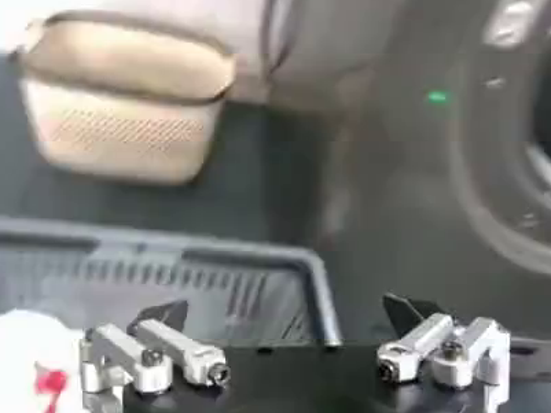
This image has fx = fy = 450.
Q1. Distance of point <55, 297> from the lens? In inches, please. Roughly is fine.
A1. ~22 inches

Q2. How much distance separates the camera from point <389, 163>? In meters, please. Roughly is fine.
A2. ~0.47 meters

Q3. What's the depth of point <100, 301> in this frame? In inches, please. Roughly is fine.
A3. ~22 inches

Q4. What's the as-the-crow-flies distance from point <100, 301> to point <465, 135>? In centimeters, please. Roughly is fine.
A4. ~46 centimeters

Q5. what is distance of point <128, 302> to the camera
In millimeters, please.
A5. ~569 millimeters

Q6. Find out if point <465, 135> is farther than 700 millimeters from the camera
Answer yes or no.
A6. no

